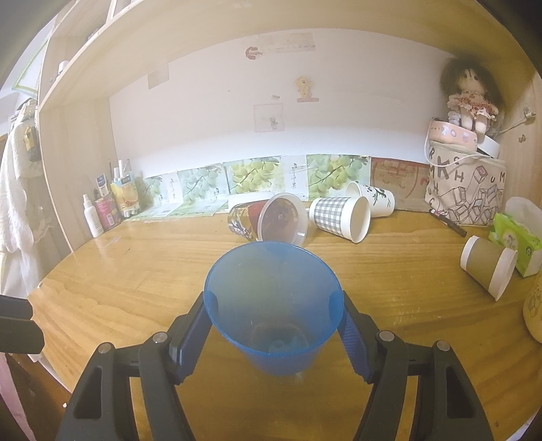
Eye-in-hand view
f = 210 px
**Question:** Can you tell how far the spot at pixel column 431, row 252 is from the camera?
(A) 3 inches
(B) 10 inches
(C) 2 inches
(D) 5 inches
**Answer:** (B)

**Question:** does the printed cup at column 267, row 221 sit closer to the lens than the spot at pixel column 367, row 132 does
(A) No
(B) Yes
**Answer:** (B)

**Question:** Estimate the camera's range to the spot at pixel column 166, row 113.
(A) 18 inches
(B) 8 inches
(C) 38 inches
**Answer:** (A)

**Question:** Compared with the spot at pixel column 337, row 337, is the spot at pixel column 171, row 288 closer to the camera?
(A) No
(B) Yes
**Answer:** (A)

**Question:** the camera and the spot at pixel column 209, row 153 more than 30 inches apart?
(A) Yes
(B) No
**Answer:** (B)

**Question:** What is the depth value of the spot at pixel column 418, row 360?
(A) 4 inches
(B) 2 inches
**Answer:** (B)

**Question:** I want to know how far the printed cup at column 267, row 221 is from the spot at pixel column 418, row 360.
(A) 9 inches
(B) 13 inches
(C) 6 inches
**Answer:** (A)

